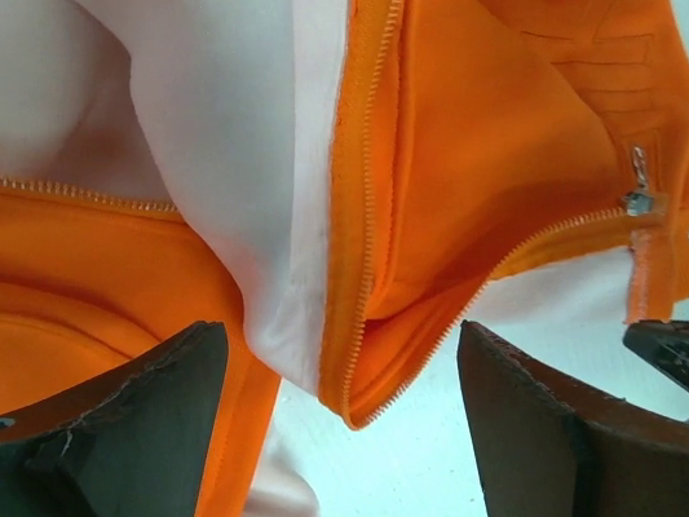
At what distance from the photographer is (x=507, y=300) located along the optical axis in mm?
230

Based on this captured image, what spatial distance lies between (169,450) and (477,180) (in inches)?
6.82

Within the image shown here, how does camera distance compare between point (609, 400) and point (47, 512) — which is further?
point (609, 400)

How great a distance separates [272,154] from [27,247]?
0.09m

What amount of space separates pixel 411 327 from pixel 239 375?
0.08 m

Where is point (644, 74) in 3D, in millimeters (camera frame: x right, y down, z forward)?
(151, -93, 257)

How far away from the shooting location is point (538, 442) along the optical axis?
86mm

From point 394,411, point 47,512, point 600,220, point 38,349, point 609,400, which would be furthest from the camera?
point 394,411

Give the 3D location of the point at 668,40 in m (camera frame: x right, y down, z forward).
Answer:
(0.165, -0.111, 0.259)

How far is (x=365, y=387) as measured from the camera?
0.24 m

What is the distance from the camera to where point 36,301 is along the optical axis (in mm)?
177

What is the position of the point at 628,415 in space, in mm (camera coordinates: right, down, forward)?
(45, 25, 80)

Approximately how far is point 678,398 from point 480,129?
10.26 inches

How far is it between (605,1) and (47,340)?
11.24 inches

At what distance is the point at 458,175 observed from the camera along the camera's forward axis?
0.734ft

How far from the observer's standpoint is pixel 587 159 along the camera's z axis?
0.23 meters

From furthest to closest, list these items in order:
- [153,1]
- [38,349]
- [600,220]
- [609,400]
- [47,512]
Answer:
[600,220], [38,349], [153,1], [609,400], [47,512]

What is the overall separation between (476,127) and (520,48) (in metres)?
0.04

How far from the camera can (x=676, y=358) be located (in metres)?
0.16

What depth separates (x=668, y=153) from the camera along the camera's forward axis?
0.25 m

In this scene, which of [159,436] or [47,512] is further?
[159,436]

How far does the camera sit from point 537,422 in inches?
3.43
